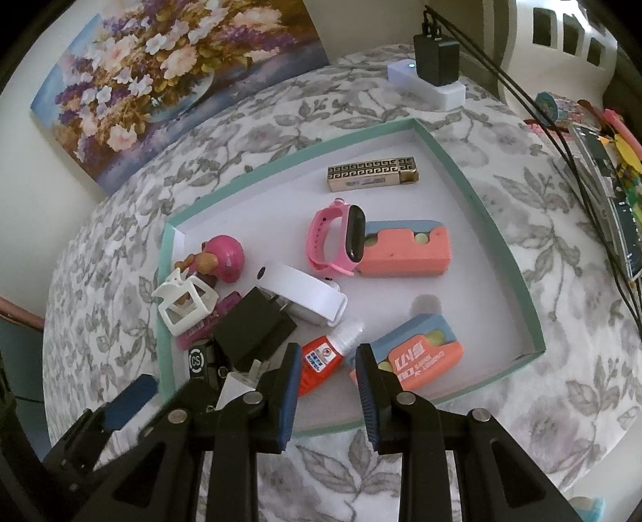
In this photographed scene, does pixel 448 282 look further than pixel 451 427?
Yes

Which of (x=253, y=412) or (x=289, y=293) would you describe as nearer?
(x=253, y=412)

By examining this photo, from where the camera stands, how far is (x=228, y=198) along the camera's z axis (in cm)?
25.8

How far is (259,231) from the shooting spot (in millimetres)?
239

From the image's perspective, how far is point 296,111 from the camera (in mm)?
319

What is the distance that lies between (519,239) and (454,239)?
6.4cm

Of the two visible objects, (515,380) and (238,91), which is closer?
(515,380)

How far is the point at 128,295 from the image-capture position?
0.280 meters

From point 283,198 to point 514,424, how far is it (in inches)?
11.19

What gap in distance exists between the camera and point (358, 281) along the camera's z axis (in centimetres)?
19.0

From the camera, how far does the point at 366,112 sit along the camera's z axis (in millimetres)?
277

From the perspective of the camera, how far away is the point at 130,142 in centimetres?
38.9

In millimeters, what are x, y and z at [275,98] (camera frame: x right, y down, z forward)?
(-77, -277, 359)

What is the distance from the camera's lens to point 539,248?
0.156 m

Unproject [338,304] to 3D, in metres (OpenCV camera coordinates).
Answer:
(0.011, 0.028, 0.161)

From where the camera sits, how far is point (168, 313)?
19.7cm

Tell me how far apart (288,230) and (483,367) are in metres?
0.198

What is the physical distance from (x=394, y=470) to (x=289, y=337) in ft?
0.424

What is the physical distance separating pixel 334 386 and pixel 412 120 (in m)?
0.248

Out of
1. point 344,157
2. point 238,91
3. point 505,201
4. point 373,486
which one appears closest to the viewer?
point 373,486

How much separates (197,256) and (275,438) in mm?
174

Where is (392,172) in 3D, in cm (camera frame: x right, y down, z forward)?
(6.2, -7.8, 20.5)

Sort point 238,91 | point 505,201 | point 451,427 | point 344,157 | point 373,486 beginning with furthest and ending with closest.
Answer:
1. point 238,91
2. point 344,157
3. point 505,201
4. point 373,486
5. point 451,427
